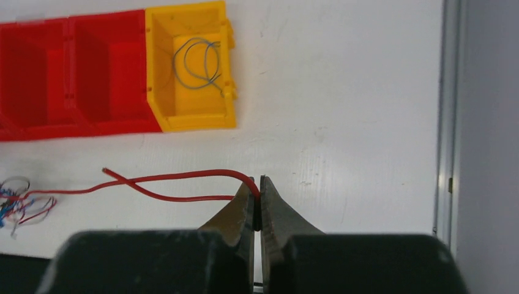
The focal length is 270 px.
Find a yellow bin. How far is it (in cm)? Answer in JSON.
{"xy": [190, 41], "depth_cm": 45.6}
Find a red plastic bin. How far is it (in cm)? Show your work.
Position in the image: (35, 113)
Endpoints: (35, 22), (43, 138)
Size in pixels = sqrt((43 - 35)**2 + (138 - 22)**2) = 116 px
True size ~ 18.0 cm
Distance = focal length * true size / size in pixels = 270 * 18.0 / 116 = 41.9 cm
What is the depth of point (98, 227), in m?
0.458
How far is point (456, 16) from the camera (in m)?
0.429
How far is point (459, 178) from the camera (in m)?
0.414
